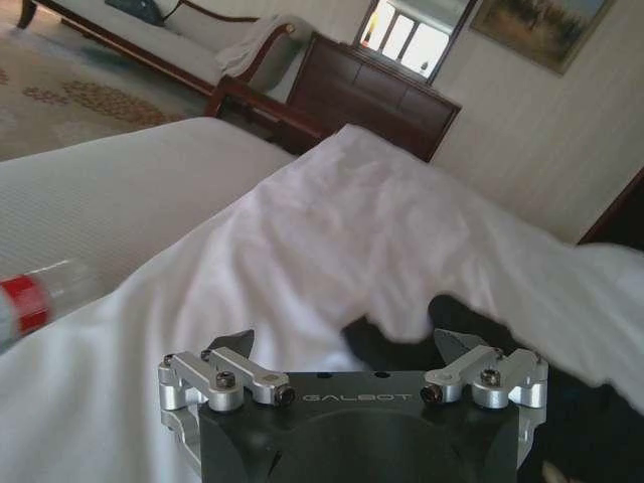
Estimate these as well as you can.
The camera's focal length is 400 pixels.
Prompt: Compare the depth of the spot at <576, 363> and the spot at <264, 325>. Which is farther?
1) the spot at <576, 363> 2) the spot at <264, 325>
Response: 1

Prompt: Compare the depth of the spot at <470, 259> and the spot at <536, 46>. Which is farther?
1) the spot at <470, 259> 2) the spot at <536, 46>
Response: 2

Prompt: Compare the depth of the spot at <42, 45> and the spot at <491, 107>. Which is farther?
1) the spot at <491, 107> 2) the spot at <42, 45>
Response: 1

